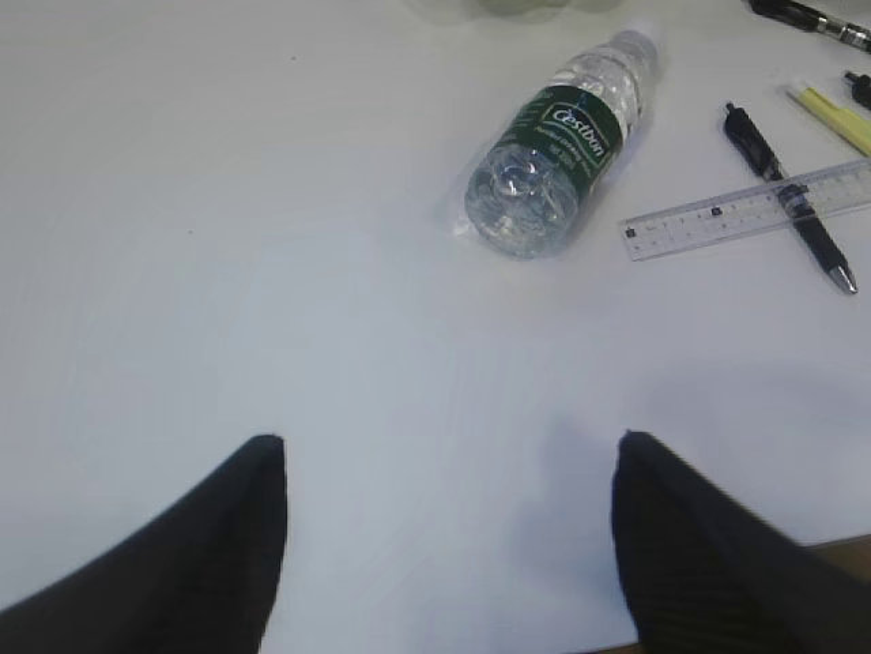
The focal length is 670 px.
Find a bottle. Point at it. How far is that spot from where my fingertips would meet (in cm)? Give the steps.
Where the fingertips would meet: at (449, 481), depth: about 12.0 cm
Bottle: at (558, 143), depth: about 35.9 cm
Ahead = object depth - fingertip depth = 35.9 - 12.0 = 23.9 cm
Right of the fingertips: about 6.3 cm
Down from the fingertips: about -11.8 cm
Straight-line distance = sqrt(ahead^2 + right^2 + down^2) = sqrt(23.9^2 + 6.3^2 + (-11.8)^2) = 27.4 cm
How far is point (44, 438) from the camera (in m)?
0.355
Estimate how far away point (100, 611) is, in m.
0.068
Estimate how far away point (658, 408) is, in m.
0.341
